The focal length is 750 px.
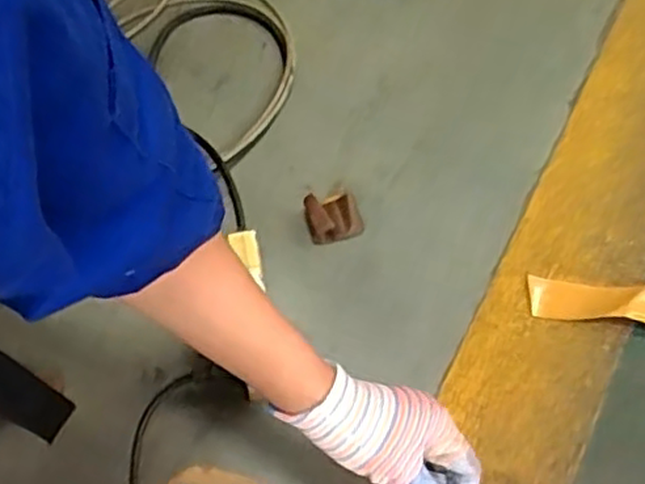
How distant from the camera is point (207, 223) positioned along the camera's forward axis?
1.283ft

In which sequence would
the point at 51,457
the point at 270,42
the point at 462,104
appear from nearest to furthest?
the point at 51,457 < the point at 462,104 < the point at 270,42

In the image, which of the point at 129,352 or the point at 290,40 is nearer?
the point at 129,352

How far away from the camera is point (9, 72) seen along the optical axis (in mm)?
188

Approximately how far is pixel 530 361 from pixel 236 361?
0.49 m

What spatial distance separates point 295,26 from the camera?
1.05 m

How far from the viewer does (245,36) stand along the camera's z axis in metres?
1.06

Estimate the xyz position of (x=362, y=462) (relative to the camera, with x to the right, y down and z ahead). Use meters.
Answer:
(0.025, 0.136, 0.460)

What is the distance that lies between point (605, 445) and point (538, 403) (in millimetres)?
80

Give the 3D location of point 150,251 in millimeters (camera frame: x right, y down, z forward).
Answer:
(-80, 4, 346)

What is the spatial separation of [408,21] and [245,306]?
70.0 cm

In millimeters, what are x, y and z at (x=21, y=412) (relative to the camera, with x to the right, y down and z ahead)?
(-200, 113, 488)

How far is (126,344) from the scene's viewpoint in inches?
32.81

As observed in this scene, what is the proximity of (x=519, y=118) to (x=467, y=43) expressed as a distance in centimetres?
13.0

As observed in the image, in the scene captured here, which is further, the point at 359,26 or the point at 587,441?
the point at 359,26

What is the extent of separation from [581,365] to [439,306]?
16.8cm

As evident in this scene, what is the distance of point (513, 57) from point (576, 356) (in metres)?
0.41

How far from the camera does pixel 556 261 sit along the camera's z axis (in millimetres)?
898

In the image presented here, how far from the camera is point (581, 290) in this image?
0.89m

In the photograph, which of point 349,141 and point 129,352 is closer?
point 129,352

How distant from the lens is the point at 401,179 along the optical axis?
3.025ft

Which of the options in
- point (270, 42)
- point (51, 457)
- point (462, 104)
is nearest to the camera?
point (51, 457)

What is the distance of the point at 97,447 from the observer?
79.2 centimetres
